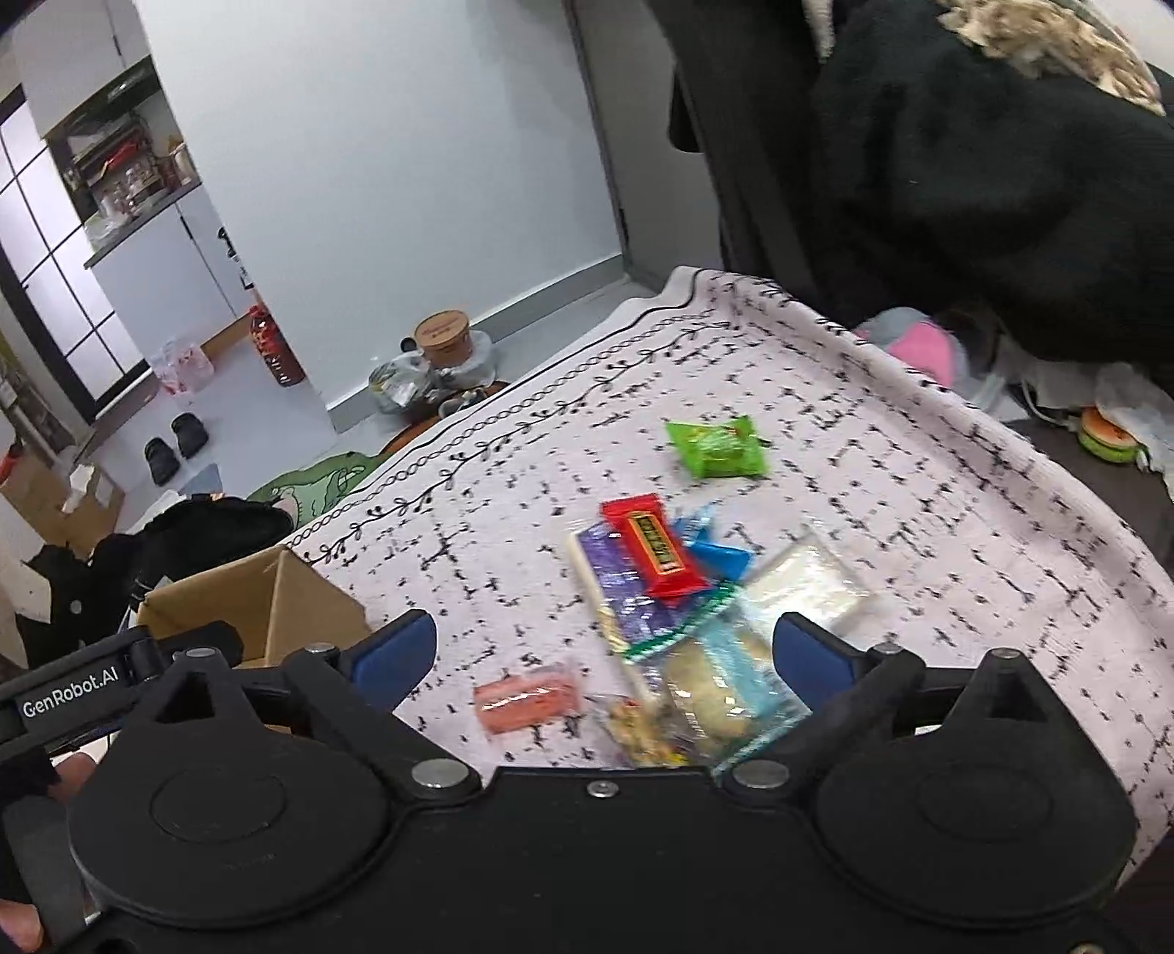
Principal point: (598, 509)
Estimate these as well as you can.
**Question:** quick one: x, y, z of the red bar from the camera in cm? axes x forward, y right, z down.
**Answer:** 26.7, 2.5, 3.2

